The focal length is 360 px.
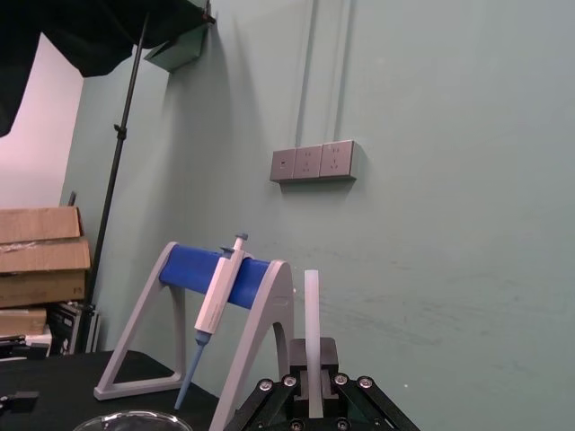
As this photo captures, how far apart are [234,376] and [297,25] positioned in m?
1.017

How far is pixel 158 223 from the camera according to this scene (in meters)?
1.443

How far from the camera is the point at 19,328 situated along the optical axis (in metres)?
1.492

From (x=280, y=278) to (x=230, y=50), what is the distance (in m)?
1.101

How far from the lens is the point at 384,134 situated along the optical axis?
818 millimetres

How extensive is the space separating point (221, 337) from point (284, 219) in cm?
41.6

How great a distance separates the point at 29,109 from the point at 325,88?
2.216 metres

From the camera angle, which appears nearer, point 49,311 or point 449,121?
point 449,121

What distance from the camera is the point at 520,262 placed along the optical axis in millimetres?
604

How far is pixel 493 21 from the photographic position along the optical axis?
69.7 cm

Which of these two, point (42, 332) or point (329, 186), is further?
point (42, 332)

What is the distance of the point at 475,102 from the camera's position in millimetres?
696

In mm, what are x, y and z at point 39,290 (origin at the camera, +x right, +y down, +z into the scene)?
(-1161, 321, 1621)

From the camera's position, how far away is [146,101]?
1.695 m

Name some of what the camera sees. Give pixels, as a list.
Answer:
- rod [312,314]

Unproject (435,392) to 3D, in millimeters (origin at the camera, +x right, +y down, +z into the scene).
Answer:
(271, 324, 661)

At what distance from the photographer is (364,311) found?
0.783 meters
